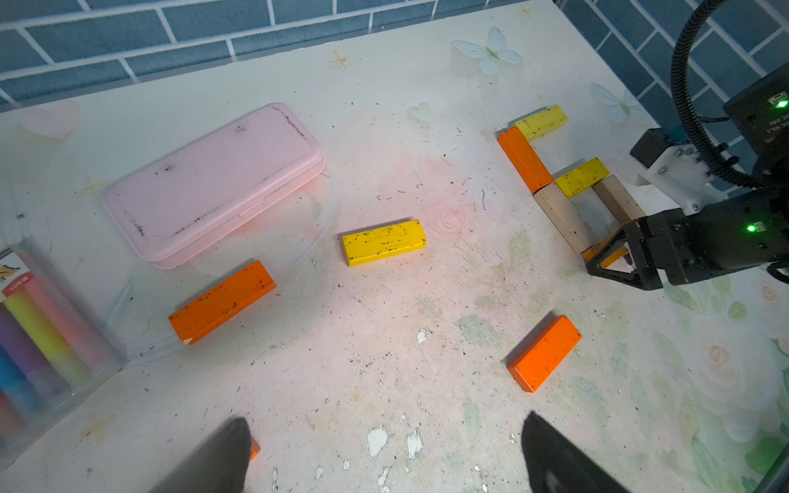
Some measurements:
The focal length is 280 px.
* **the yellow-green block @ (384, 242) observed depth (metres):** 0.298
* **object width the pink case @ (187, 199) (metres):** 0.091
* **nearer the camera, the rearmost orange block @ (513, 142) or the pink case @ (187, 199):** pink case
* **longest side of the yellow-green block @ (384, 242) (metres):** 0.088
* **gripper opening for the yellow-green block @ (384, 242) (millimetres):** 31
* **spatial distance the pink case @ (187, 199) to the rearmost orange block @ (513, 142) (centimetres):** 38.5
